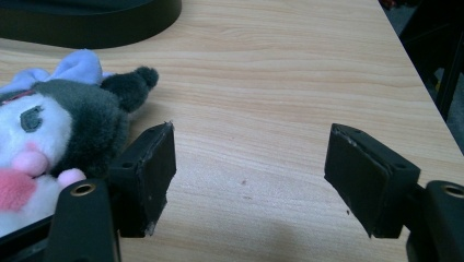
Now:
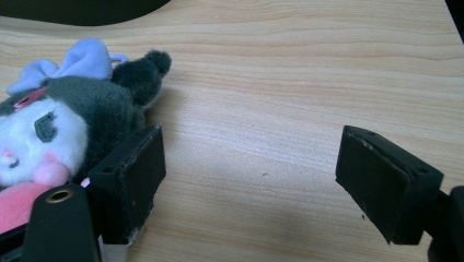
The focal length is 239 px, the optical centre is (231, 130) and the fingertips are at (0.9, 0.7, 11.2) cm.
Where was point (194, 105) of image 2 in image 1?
[177, 119]
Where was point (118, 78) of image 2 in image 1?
[107, 85]
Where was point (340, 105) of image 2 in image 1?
[315, 122]
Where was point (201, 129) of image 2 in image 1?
[184, 140]
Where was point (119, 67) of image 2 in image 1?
[109, 77]
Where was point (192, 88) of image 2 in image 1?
[176, 104]
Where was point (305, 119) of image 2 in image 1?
[283, 133]
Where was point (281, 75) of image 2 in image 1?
[261, 96]
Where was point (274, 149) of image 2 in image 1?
[255, 159]
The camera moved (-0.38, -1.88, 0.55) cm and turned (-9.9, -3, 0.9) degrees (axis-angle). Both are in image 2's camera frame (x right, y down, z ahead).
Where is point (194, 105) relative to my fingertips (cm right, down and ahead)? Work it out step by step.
Same point in image 1: (177, 119)
Lens distortion: small
Corrected for the turn = (177, 119) rotated by (9.9, 3, -0.9) degrees = (188, 78)
Parallax in y = 78 - 105 = -27 px
Pixels from centre = 78 - 130 = -52 px
Depth = (focal length × move down - pixels from centre × move ahead) / parallax = (239 × (-1.88) - (-52) × 0.55) / (-27) = (-449.32 - (-28.6)) / (-27) = -420.72 / (-27) = 15.6 cm
Right of the camera = (x - centre x) × depth / focal length = (194 - 231) × 15.6 / 239 = -2.4 cm
Down from the camera = (y - centre y) × depth / focal length = (105 - 130) × 15.6 / 239 = -1.6 cm
Offset = (right, down, depth) - fingertips = (-2.4, -1.6, 15.6) - (0.9, 0.7, 11.2) = (-3.3, -2.3, 4.4) cm
If I closed now, would that point be between the fingertips? no
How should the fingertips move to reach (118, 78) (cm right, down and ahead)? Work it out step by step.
Same point in image 1: (107, 85)
Lens distortion: small
Corrected for the turn = (107, 85) rotated by (9.9, 3, -0.9) degrees = (116, 44)
Parallax in y = 44 - 78 = -34 px
Pixels from centre = 44 - 130 = -86 px
Depth = (focal length × move down - pixels from centre × move ahead) / parallax = (239 × (-1.88) - (-86) × 0.55) / (-34) = (-449.32 - (-47.3)) / (-34) = -402.02 / (-34) = 11.8 cm
Right of the camera = (x - centre x) × depth / focal length = (118 - 231) × 11.8 / 239 = -5.6 cm
Down from the camera = (y - centre y) × depth / focal length = (78 - 130) × 11.8 / 239 = -2.6 cm
Offset = (right, down, depth) - fingertips = (-5.6, -2.6, 11.8) - (0.9, 0.7, 11.2) = (-6.5, -3.3, 0.6) cm
If I closed now, would that point be between the fingertips? no
